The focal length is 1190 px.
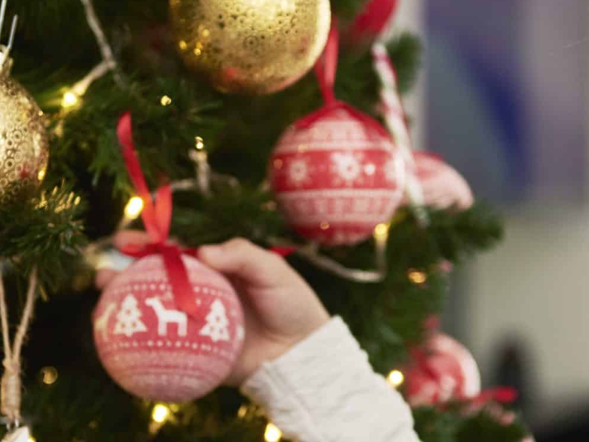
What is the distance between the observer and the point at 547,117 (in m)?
2.61

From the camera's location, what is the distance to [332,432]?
78cm

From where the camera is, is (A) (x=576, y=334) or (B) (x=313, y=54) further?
(A) (x=576, y=334)

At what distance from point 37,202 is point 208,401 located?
243mm

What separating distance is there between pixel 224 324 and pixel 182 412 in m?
0.15

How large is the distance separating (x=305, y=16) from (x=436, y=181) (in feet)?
0.98

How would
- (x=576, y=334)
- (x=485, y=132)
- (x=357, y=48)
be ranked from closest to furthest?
(x=357, y=48) → (x=485, y=132) → (x=576, y=334)

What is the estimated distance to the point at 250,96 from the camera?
83 cm

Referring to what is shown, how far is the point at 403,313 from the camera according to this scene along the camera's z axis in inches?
36.8

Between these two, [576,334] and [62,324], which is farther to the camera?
[576,334]

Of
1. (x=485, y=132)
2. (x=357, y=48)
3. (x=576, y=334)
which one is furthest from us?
(x=576, y=334)

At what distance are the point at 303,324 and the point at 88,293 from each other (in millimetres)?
149

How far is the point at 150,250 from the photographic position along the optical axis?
70 centimetres

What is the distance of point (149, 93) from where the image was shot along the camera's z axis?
706mm

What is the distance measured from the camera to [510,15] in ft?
8.06

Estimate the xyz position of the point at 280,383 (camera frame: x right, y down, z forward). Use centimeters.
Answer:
(-1, 11, 78)

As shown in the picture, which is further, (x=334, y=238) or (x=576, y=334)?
(x=576, y=334)

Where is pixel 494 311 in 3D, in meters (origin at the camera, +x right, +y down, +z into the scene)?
(0.45, 0.20, 2.64)

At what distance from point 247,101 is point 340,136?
16cm

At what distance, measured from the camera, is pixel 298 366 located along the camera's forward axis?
778 millimetres

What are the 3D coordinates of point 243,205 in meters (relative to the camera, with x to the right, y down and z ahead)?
(-0.03, -0.01, 0.79)

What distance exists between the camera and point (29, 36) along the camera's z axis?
0.73 meters

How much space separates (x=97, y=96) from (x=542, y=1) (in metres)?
2.04
